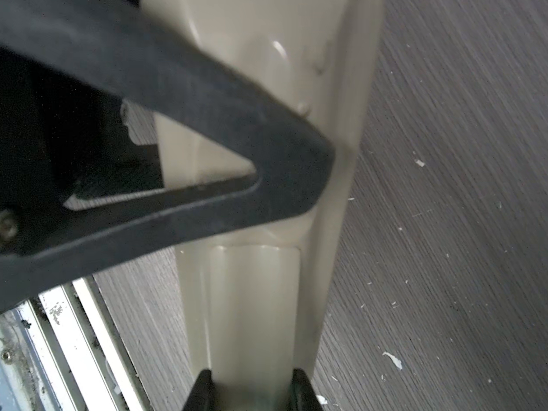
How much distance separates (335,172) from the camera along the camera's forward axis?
2.76 inches

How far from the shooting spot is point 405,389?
0.215m

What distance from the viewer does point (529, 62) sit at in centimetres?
23.0

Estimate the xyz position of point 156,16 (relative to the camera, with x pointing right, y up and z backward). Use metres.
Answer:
(-0.022, 0.033, -0.055)

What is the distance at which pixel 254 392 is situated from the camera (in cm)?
8.1

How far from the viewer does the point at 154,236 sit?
0.062 meters

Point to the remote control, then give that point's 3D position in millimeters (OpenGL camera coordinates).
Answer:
(259, 63), at (-3, 25, -56)

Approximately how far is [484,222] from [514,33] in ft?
0.425

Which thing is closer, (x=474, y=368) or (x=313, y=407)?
(x=313, y=407)

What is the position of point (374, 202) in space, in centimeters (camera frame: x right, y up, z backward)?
(7.3, 0.2, -22.4)

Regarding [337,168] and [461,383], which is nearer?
[337,168]

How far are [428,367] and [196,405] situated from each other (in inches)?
7.96

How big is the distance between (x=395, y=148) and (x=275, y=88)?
192 mm

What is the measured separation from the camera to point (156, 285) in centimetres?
22.2

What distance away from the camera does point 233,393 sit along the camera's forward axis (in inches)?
3.16

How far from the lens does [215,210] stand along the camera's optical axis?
0.062m

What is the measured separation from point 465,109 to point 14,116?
260 mm

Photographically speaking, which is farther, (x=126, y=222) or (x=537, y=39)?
(x=537, y=39)
